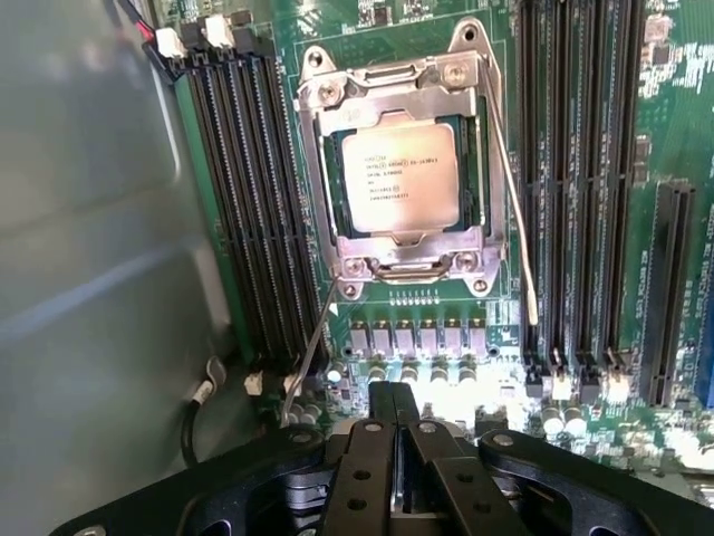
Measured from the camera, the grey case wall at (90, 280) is 144 mm away.
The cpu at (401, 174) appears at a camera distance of 168 mm.
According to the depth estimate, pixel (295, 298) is 207 mm from the camera.
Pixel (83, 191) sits 142 mm from the camera.
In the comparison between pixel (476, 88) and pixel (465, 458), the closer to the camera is pixel (465, 458).
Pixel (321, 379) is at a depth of 219 mm.
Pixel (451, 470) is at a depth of 86 mm.
